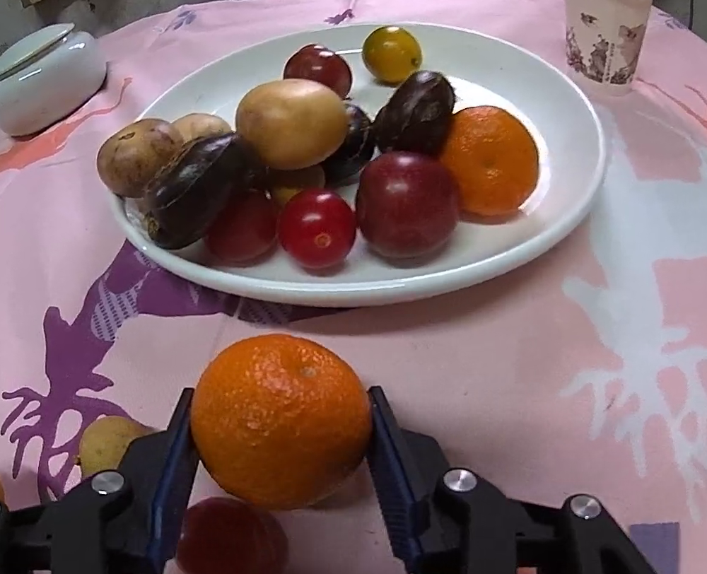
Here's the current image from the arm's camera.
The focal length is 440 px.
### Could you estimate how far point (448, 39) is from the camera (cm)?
26.3 cm

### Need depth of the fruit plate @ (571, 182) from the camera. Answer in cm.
16.7 cm

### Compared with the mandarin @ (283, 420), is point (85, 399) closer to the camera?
Nope

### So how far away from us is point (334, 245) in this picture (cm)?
15.2 cm

